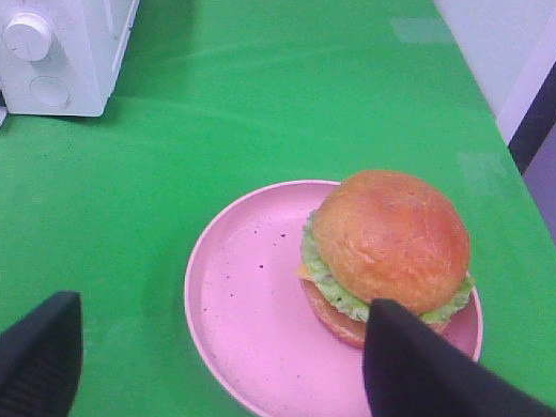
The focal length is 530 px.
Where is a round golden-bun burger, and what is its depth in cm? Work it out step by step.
Pixel: (386, 236)
Edges: (298, 271), (469, 238)
Span in the image = √((469 − 298)² + (271 − 238)²) = 174 px
Physical span ≈ 11.4 cm
Distance = focal length × physical span ÷ span in the image = 530 × 11.4 ÷ 174 = 34.7 cm
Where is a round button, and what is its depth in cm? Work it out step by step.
Pixel: (28, 35)
Edges: (20, 57), (37, 15)
Span in the image = √((37 − 20)² + (57 − 15)²) = 45 px
Physical span ≈ 3.8 cm
Distance = focal length × physical span ÷ span in the image = 530 × 3.8 ÷ 45 = 44.8 cm
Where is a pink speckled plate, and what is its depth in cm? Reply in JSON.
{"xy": [261, 340], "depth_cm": 38.9}
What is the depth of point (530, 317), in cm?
41.1
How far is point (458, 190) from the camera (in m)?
0.495
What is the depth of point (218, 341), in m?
0.386
